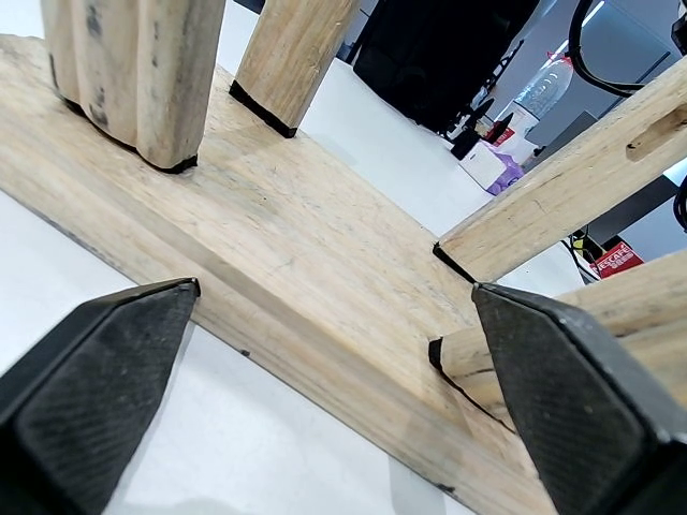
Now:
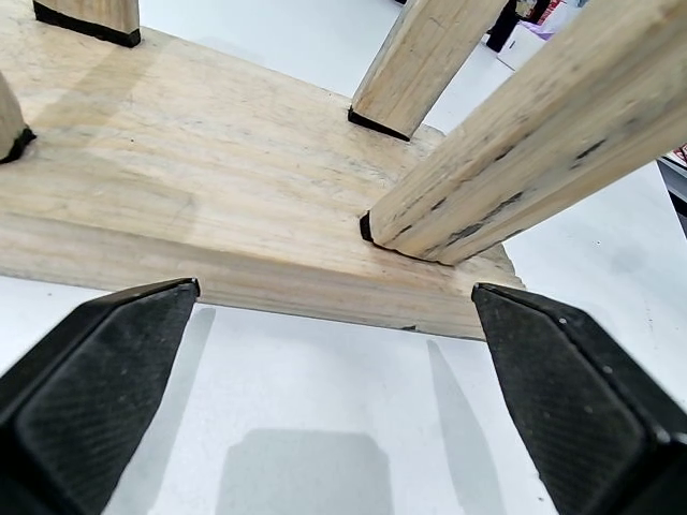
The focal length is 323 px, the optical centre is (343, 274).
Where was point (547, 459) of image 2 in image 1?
on the gripper
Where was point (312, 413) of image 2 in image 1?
[346, 495]
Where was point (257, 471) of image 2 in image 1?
out of view
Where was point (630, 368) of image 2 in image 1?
on the gripper
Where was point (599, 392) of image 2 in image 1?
on the gripper
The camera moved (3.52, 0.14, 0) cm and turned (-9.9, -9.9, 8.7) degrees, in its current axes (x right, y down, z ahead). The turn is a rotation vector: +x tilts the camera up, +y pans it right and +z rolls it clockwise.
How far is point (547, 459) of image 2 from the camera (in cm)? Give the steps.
Match in image 1: it moves with the camera, so can't triangulate
Depth ≈ 6.4 cm
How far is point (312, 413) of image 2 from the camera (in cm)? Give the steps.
Match in image 1: (346, 495)
Lens distortion: small
With the camera's turn undone = (346, 495) rotated by (9.9, 9.9, -8.7) degrees = (427, 419)
Disparity in x = 427 - 312 = 115 px
Pixels from centre = 427 - 343 = 84 px
Depth = (focal length × move right - pixels from centre × move ahead) / disparity = (323 × 3.52 - 84 × 0) / 115 = (1136.96 - 0) / 115 = 1136.96 / 115 = 9.9 cm
